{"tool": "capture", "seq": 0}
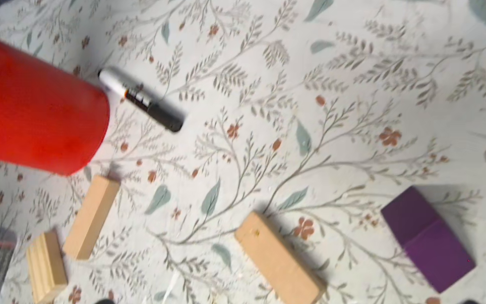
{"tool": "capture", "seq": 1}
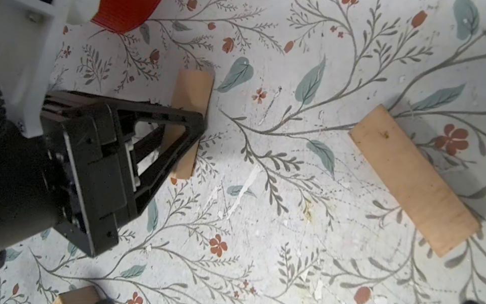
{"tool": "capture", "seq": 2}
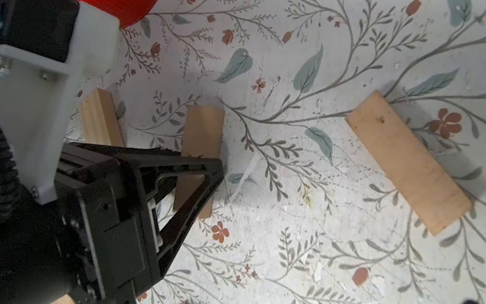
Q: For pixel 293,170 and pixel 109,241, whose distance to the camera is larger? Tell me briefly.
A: pixel 293,170
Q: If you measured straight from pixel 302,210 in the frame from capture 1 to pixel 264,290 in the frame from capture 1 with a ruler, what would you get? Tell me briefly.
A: They're about 2.1 inches apart.
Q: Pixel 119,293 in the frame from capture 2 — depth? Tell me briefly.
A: Roughly 6.7 inches.
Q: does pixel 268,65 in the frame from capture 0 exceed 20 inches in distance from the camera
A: no
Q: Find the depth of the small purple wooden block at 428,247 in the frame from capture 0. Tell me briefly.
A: That's 7.5 inches.
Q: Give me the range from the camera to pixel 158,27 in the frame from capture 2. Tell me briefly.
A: Maybe 12.1 inches.
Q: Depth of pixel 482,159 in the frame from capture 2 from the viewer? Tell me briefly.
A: 6.4 inches.
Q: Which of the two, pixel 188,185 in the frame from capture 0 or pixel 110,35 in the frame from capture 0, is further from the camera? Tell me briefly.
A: Pixel 110,35 in the frame from capture 0 is the more distant one.
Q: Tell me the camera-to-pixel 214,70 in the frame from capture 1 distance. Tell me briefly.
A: Roughly 10.4 inches.
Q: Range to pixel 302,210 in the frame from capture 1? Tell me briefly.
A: I'd estimate 8.4 inches.
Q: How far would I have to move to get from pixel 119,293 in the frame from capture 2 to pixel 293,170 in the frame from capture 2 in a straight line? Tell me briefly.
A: They're about 4.5 inches apart.
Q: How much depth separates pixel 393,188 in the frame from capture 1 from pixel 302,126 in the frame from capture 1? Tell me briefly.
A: Estimated 1.8 inches.
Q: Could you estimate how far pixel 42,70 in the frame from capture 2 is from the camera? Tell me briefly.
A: It's about 6.3 inches away.
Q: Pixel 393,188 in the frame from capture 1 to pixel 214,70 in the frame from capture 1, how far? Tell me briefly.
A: ~6.2 inches
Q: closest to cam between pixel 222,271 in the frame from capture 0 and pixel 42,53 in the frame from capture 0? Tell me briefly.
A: The nearer one is pixel 222,271 in the frame from capture 0.
